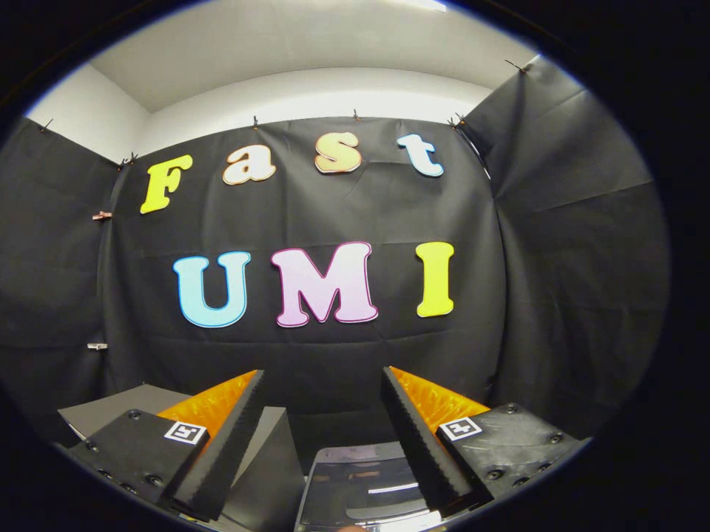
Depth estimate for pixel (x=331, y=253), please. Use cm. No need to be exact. ~84 cm
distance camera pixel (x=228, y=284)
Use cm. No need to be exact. ~78 cm
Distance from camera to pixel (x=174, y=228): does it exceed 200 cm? No
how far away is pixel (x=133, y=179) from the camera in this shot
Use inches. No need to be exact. ~31 in
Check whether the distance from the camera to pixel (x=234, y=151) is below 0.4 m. No
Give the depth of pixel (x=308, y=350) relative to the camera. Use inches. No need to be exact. ~31 in
